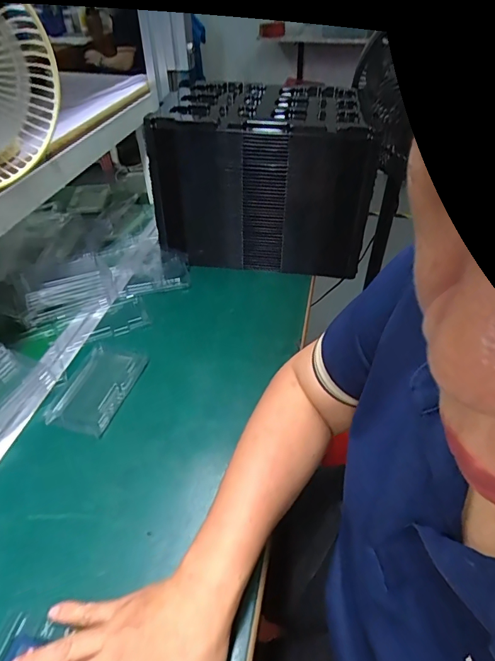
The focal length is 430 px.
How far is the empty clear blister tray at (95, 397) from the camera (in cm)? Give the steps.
Endpoints: (125, 351), (74, 432)
True span ≈ 11.9 cm
Span in the image = sqrt((125 - 74)^2 + (432 - 351)^2) = 96 px
Distance = focal length * true span / span in the image = 430 * 11.9 / 96 = 53.3 cm
